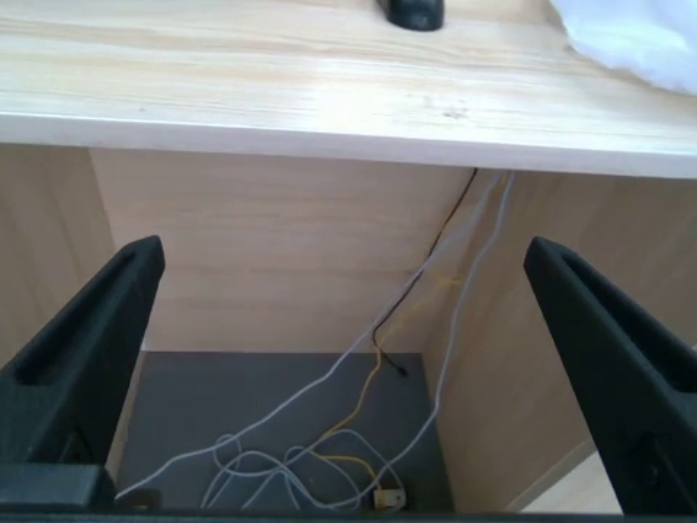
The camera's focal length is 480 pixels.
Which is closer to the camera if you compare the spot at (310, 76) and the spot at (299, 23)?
The spot at (310, 76)
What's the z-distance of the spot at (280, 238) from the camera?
About 38.9 inches
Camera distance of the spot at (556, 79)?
About 14.5 inches
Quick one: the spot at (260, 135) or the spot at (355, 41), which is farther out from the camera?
The spot at (355, 41)
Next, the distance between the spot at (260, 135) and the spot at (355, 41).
About 6.5 inches
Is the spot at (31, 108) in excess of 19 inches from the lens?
No
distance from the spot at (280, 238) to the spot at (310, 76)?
About 27.3 inches
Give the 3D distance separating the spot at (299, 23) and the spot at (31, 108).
About 8.7 inches
